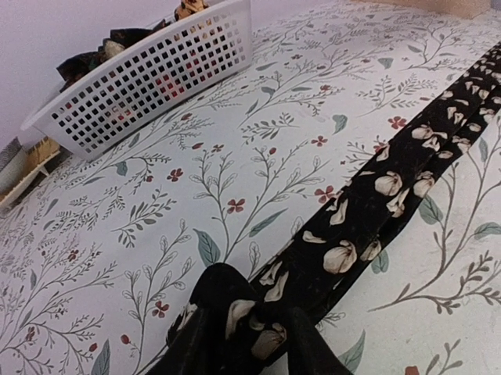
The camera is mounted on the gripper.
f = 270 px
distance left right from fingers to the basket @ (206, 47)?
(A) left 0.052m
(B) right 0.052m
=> A
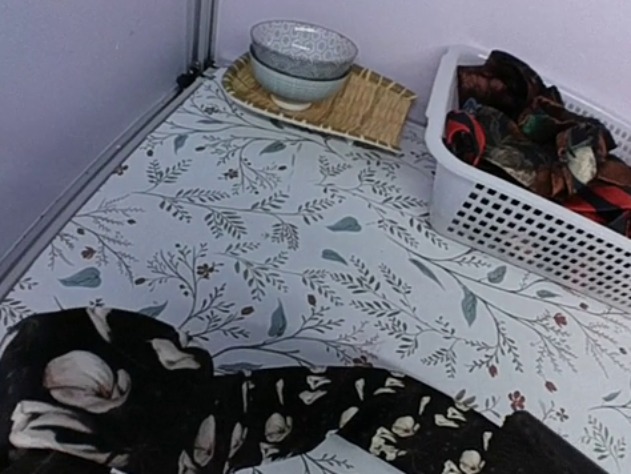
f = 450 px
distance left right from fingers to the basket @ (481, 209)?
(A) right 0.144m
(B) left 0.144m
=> A
